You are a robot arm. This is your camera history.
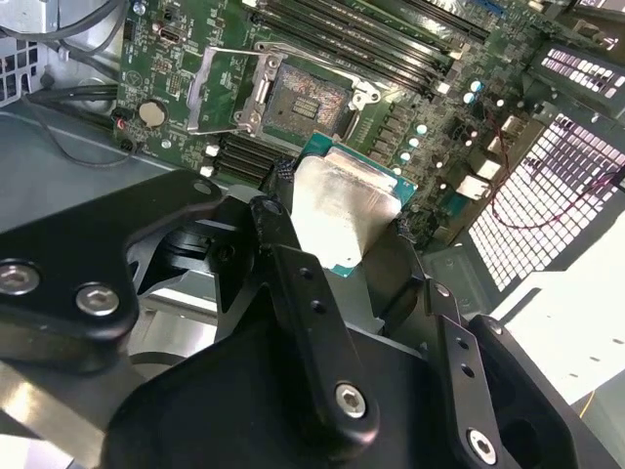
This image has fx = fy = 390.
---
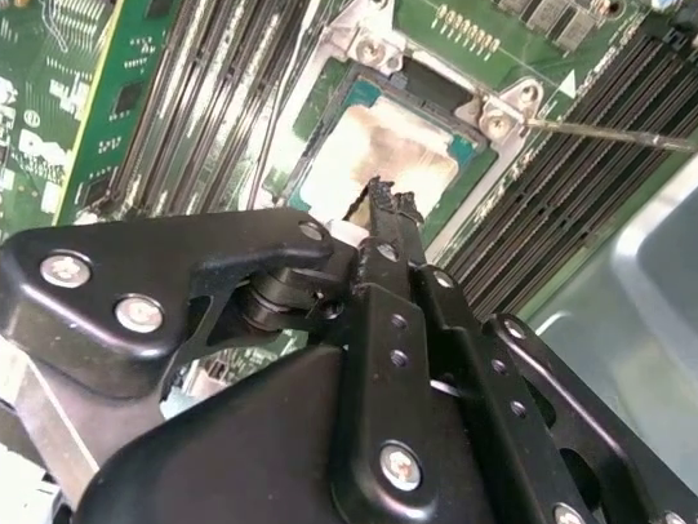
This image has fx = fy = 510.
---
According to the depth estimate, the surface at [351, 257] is 12.3 cm from the camera.
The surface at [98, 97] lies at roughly 13.2 cm from the camera.
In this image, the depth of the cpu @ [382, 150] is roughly 16.5 cm.
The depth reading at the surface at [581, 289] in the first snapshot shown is 43.3 cm.
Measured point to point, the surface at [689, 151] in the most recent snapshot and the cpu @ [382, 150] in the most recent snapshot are 10.6 cm apart.
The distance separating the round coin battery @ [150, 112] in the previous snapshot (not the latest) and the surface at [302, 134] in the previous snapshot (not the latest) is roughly 12.2 cm.
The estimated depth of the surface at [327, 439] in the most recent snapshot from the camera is 7.0 cm.
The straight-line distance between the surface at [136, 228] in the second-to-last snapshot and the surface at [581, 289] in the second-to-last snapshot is 49.6 cm.
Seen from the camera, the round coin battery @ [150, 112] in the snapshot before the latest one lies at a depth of 30.8 cm.
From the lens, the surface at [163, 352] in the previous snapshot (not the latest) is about 38.1 cm away.
